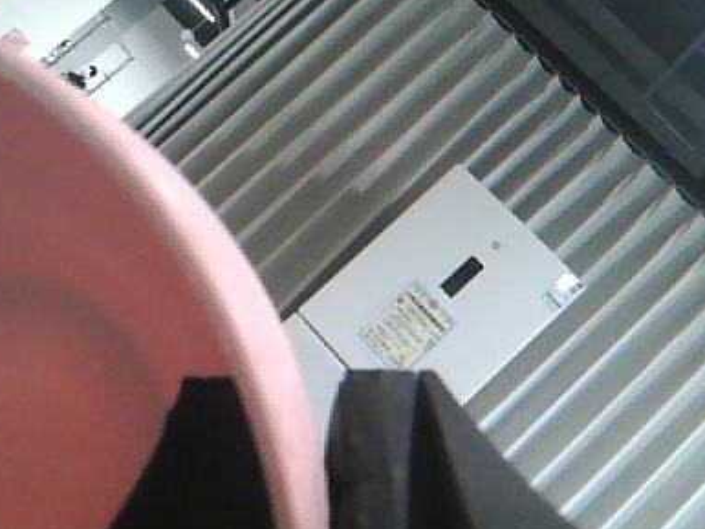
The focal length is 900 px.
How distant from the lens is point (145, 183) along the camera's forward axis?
0.089 metres

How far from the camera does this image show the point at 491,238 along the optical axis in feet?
9.645

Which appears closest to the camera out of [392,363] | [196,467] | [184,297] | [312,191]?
[196,467]

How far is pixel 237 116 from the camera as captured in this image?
3756mm

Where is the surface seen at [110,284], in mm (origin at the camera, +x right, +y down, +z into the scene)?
(-38, 3, 141)

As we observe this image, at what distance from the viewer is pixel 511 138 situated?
3665 millimetres

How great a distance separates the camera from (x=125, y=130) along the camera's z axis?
0.097 m

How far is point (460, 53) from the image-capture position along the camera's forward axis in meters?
3.779

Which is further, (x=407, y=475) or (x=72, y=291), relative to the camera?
(x=72, y=291)

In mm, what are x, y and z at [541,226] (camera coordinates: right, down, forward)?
(733, -153, 3579)

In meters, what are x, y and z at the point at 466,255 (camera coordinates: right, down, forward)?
(0.363, -0.031, 2.935)

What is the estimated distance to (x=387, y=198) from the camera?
3.663 meters

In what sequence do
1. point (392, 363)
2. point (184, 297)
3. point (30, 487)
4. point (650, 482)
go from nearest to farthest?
point (184, 297)
point (30, 487)
point (392, 363)
point (650, 482)

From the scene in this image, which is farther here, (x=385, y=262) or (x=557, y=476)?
(x=557, y=476)

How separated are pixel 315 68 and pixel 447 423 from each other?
3.817m

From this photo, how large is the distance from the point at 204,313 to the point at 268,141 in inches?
144.43

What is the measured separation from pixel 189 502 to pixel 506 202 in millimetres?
3574

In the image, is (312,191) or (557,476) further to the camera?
(312,191)

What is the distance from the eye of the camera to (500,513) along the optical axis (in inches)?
3.27

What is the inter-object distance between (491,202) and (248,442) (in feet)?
9.543

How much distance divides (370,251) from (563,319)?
94.5 centimetres

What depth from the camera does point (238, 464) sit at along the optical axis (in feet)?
0.310

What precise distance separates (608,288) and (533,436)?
0.626m
